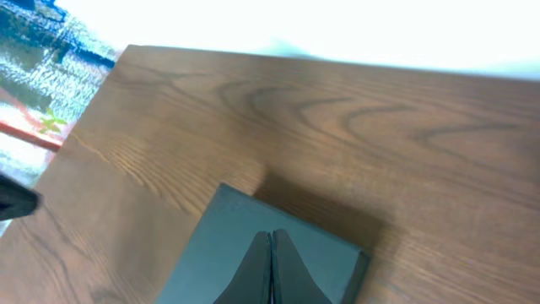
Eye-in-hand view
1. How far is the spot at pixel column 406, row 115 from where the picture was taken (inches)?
It's roughly 15.1 in from the lens.
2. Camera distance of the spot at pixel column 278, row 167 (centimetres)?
44.7 cm, roughly.
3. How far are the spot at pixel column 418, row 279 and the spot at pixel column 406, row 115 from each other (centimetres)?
I'd say 21.1 cm.
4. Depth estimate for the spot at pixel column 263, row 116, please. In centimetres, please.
50.5 cm, roughly.
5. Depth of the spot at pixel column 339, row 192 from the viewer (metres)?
The depth is 0.385 m.
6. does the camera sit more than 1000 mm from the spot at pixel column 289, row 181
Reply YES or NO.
NO
